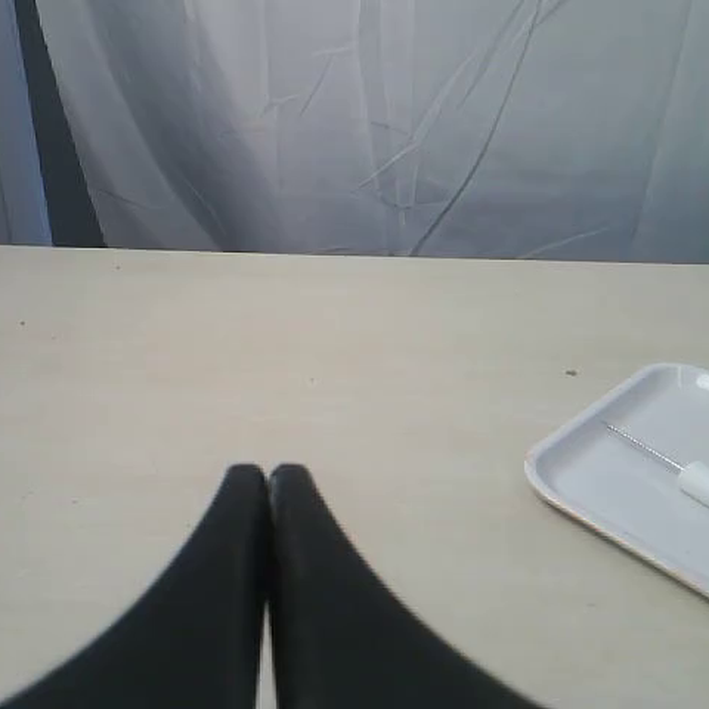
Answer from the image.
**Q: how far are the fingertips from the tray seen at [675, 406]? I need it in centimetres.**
43.6 cm

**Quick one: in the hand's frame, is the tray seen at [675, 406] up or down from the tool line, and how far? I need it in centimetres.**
14.3 cm down

